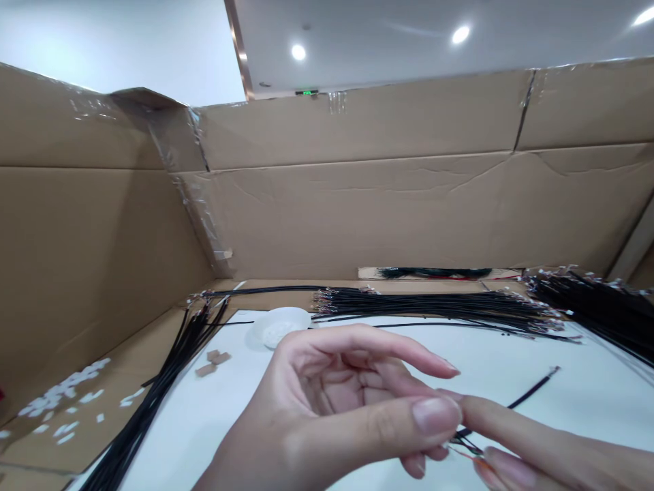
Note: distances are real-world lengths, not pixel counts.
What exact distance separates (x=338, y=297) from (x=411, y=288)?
21.7 centimetres

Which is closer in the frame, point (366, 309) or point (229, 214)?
point (366, 309)

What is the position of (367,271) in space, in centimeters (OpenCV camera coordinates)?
(13.8, 11.6, 73.1)

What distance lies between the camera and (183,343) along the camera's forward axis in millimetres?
470

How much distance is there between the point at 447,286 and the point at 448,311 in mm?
137

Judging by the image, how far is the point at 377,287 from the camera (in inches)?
25.02

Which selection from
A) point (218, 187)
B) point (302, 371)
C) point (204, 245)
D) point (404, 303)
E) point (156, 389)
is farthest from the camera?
point (204, 245)

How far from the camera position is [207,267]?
76.3cm

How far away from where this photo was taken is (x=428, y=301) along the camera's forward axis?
0.528m

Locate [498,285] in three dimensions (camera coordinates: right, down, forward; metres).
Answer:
(0.481, 0.150, 0.592)

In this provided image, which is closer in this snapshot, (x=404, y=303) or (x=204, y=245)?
(x=404, y=303)

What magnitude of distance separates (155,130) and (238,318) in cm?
64.9

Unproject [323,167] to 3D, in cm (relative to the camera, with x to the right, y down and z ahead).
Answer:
(-0.6, -25.3, 52.9)

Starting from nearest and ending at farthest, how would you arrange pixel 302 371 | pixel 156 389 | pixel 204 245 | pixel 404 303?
pixel 302 371 → pixel 156 389 → pixel 404 303 → pixel 204 245

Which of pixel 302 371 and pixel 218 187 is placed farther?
pixel 218 187

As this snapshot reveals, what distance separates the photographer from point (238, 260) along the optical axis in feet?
2.362

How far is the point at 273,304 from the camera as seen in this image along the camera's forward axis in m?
0.584

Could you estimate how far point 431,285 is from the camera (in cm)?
62.3

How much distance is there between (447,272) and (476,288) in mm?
114

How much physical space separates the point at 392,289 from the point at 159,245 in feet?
2.075

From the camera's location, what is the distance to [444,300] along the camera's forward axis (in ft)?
1.720

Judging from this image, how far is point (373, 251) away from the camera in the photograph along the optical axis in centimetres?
63.7

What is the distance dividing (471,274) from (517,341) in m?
0.311
